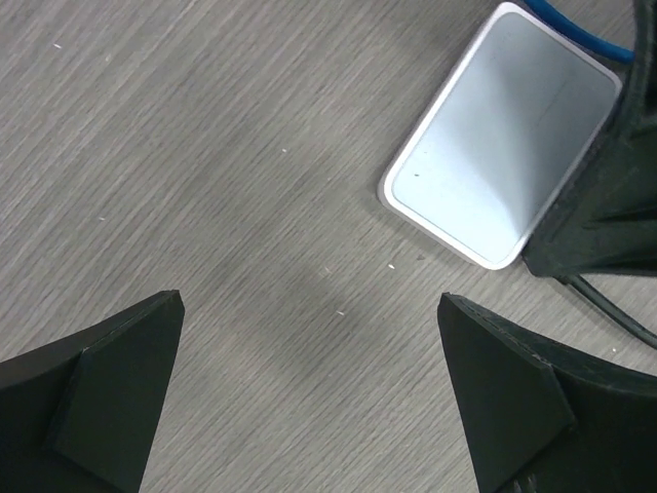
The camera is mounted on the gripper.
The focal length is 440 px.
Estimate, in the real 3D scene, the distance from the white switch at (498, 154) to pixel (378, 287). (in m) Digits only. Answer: 0.084
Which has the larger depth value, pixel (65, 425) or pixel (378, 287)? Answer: pixel (378, 287)
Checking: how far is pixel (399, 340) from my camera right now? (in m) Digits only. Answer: 0.227
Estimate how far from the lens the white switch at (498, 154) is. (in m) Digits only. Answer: 0.199
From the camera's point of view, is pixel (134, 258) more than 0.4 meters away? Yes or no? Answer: No.
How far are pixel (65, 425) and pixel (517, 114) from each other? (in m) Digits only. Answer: 0.200
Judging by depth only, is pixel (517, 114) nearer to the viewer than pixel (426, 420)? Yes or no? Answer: Yes.
